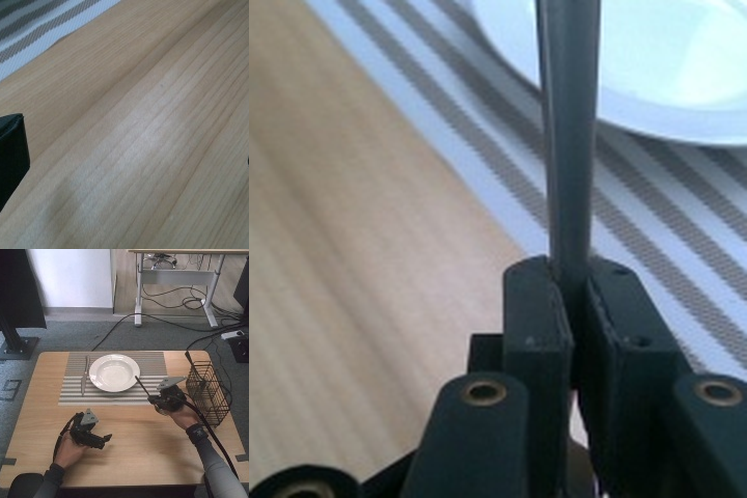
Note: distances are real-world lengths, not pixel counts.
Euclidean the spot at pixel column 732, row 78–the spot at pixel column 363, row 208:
19.7 centimetres
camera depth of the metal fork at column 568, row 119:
7.4 centimetres
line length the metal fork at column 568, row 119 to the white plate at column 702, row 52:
26.1 centimetres
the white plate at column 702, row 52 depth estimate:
29.8 centimetres
